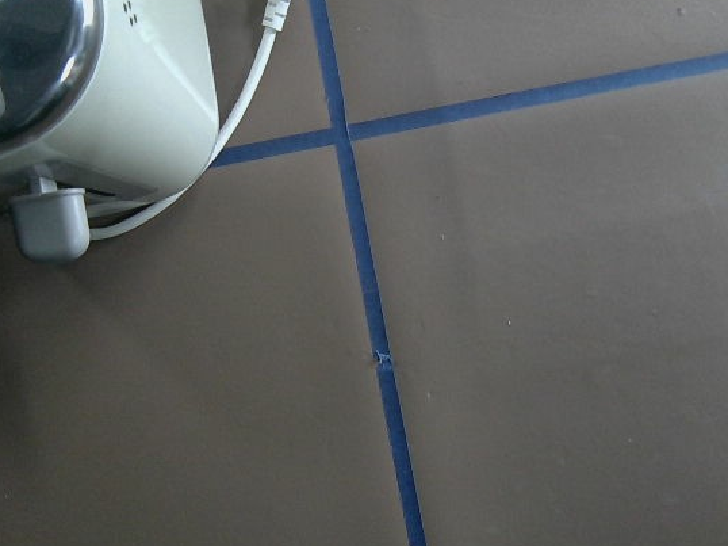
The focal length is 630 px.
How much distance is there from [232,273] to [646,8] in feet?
0.937

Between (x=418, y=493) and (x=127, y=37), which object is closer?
(x=127, y=37)

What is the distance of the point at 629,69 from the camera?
0.366 m

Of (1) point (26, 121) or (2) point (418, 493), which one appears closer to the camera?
(1) point (26, 121)

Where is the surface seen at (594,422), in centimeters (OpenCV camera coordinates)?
(13.5, 8.7, 36.9)

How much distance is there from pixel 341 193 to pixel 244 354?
111mm

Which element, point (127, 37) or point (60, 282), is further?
point (60, 282)

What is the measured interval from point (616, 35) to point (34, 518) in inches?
17.55

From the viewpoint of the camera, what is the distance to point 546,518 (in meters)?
0.370

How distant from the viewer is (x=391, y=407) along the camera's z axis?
37.1 cm

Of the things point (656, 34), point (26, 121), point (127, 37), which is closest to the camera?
point (26, 121)

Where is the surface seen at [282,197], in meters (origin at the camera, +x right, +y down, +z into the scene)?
(-0.048, -0.045, 0.370)

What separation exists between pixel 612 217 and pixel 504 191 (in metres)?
0.065

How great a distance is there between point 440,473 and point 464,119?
0.682 ft

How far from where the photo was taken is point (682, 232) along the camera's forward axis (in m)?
0.367

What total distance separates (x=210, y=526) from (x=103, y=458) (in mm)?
75

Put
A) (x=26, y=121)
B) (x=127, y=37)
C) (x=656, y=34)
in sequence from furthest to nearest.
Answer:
1. (x=656, y=34)
2. (x=127, y=37)
3. (x=26, y=121)

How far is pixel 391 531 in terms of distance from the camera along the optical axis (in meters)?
0.372

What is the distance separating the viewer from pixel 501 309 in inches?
14.54

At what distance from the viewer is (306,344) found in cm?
37.1

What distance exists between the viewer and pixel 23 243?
0.771ft

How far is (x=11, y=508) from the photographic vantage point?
374mm

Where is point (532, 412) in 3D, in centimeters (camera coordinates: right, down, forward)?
(9.9, 8.2, 37.0)
